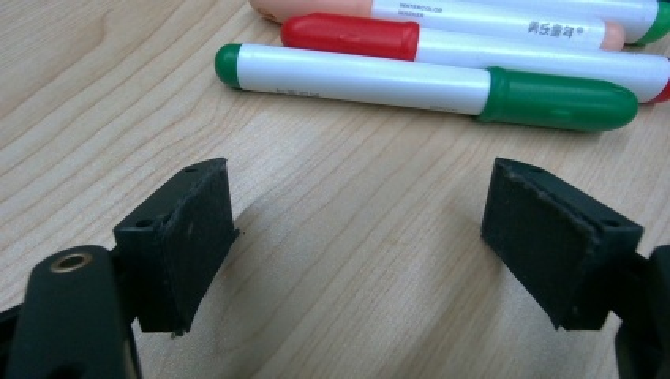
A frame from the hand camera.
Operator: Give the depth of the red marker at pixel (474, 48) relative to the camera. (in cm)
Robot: 11.4cm
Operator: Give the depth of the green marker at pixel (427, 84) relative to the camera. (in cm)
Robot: 10.8cm
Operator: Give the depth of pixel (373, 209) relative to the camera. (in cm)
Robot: 10.4cm
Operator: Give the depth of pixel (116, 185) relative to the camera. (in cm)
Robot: 10.7cm
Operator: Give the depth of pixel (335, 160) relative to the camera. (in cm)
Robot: 11.1cm
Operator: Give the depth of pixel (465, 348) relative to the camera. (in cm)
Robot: 8.8cm
